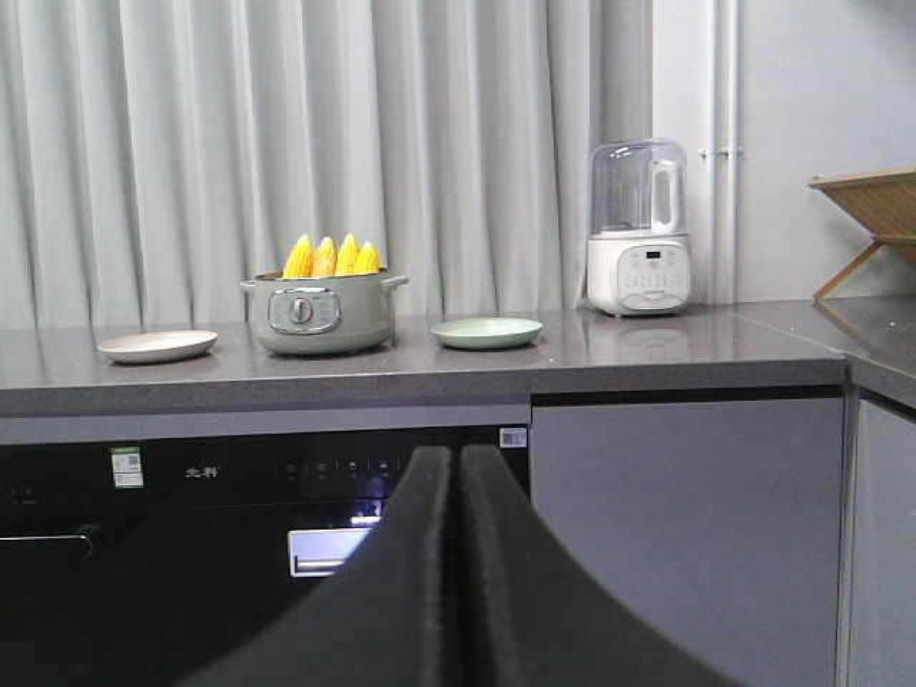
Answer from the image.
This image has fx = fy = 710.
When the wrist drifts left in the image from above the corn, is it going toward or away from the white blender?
away from

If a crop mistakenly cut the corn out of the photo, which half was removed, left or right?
left

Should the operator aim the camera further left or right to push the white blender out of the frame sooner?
left

